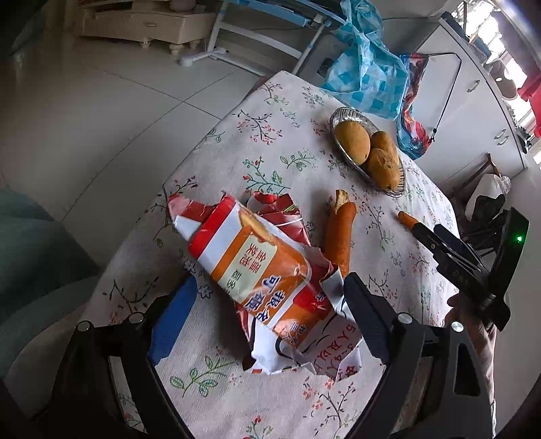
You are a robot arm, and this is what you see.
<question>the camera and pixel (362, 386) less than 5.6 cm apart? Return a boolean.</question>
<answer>false</answer>
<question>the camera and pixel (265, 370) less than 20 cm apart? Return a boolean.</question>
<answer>true</answer>
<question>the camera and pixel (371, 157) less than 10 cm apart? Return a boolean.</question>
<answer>false</answer>
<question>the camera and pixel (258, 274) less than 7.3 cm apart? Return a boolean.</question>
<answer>false</answer>
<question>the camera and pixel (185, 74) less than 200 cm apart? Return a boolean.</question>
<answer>true</answer>
